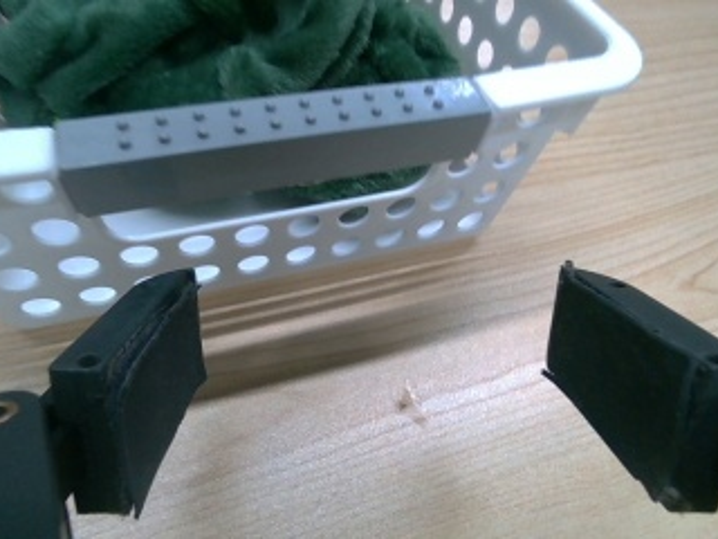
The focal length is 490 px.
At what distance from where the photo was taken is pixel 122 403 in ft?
0.210

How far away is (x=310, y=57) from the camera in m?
0.139

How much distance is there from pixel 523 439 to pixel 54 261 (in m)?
0.130

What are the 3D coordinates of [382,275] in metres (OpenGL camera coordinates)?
(0.007, -0.002, -0.163)

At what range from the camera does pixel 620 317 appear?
3.21 inches

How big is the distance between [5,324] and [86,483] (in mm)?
99

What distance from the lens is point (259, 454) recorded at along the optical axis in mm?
126

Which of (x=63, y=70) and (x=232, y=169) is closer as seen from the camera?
(x=232, y=169)

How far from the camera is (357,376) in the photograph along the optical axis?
5.61 inches

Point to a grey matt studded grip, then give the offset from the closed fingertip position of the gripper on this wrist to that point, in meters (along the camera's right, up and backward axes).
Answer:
[277,140], offset (-0.016, 0.030, 0.029)

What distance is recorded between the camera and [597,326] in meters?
0.087

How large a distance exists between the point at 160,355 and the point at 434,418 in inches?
3.40

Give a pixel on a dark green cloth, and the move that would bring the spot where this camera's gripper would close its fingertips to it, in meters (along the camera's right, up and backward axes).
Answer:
(207,43), offset (-0.049, 0.077, -0.033)

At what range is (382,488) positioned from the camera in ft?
0.414

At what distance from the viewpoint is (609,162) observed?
211 mm

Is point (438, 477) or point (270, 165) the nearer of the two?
point (270, 165)

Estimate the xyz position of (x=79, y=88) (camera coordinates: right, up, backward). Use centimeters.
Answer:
(-8.2, 5.3, -13.7)

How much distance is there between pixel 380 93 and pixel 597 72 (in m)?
0.051
